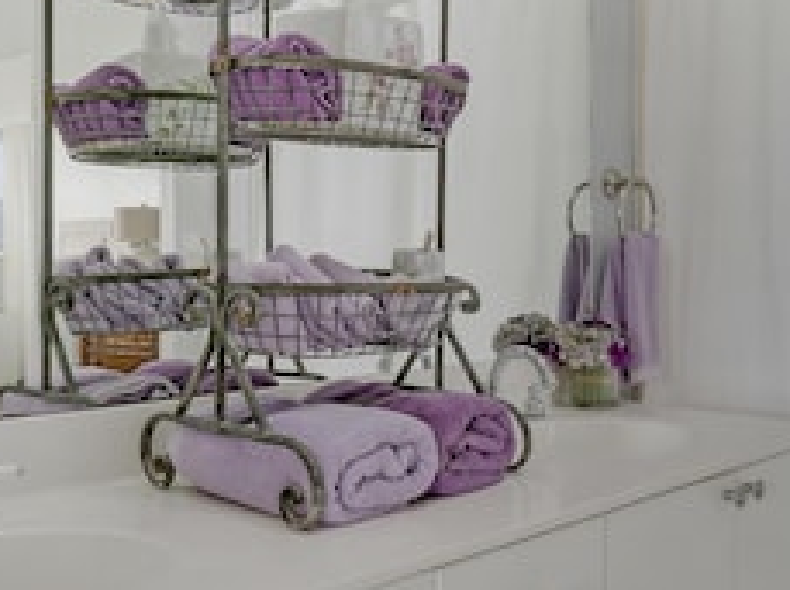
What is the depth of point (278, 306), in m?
1.354
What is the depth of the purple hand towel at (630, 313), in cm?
217.4
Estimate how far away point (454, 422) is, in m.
1.414
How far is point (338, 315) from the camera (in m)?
1.363
